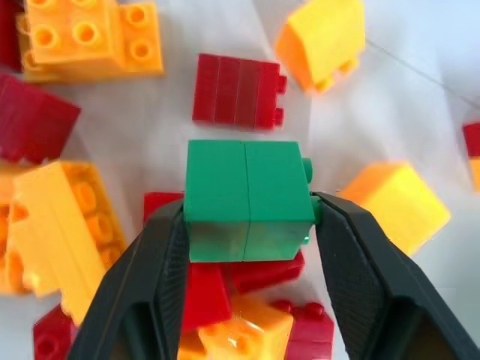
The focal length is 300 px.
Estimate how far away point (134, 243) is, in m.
0.072
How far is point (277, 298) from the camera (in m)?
0.132
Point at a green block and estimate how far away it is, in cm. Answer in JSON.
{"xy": [215, 204], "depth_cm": 9.2}
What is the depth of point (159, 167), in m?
0.136
